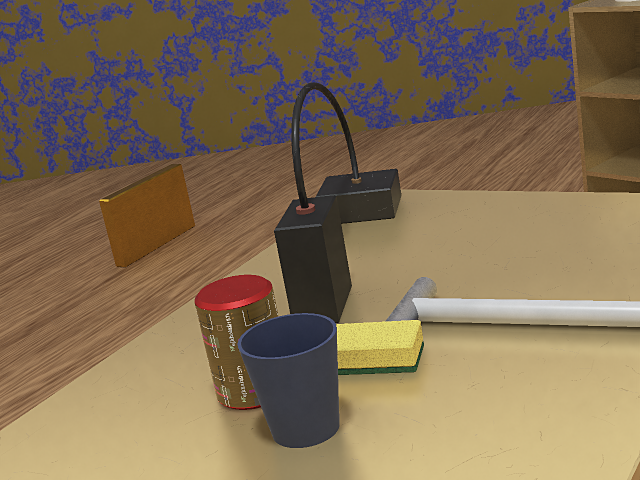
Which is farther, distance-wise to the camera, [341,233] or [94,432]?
[341,233]

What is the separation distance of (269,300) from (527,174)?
2621 millimetres

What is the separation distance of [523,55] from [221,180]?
1.39 m

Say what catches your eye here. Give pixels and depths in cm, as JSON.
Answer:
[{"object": "cup", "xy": [295, 379], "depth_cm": 81.4}, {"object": "can", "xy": [226, 325], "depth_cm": 89.3}]

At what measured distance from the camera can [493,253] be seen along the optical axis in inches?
46.65

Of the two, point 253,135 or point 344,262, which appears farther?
point 253,135

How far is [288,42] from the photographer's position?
4.26 meters

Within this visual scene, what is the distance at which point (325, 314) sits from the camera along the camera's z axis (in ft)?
3.51

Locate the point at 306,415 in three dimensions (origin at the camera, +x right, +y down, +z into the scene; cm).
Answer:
(-1.1, 14.8, 83.2)

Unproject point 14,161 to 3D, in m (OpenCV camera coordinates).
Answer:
(-1.414, -0.363, 4.568)

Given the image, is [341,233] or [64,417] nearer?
[64,417]

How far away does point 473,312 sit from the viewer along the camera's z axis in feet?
3.29

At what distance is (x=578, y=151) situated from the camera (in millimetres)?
3549

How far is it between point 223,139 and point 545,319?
3573mm

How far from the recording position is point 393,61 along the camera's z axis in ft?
13.96

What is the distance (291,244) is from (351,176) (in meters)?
0.41

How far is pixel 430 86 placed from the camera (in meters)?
4.28

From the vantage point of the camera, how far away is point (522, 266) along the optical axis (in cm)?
113.3
